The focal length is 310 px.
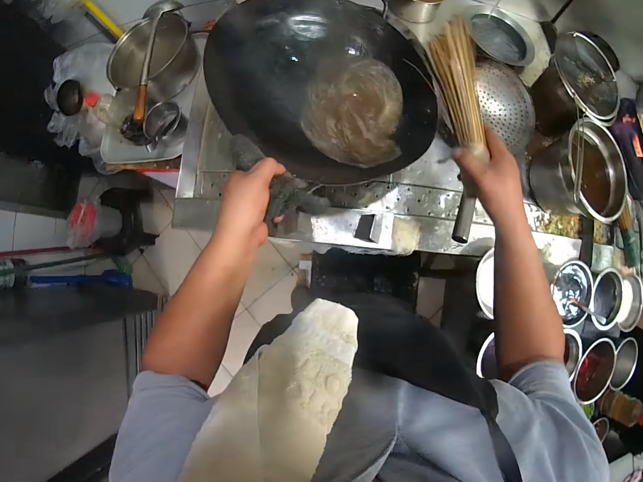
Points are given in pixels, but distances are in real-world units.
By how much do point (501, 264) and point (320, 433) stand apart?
0.318m

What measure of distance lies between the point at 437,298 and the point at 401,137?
3.300 ft

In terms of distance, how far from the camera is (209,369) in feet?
1.093

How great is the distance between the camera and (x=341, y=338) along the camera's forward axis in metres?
0.237

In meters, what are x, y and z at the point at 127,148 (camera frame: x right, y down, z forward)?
(-0.581, -0.283, 0.765)

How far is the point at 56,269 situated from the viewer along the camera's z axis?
123.1 centimetres

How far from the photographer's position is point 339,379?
0.209 m

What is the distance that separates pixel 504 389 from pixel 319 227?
1.622 feet

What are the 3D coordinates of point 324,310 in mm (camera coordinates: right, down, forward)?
(2, 57, 250)

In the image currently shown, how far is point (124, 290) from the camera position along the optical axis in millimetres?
1489

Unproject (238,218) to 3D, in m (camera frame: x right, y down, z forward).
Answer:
(-0.091, -0.025, 0.328)

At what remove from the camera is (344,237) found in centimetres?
65.4

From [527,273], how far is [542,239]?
46.6 centimetres

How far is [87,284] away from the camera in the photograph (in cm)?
138.9

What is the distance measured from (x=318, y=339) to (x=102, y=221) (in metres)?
1.491

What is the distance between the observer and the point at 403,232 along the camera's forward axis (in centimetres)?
66.6

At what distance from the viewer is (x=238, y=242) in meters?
0.330
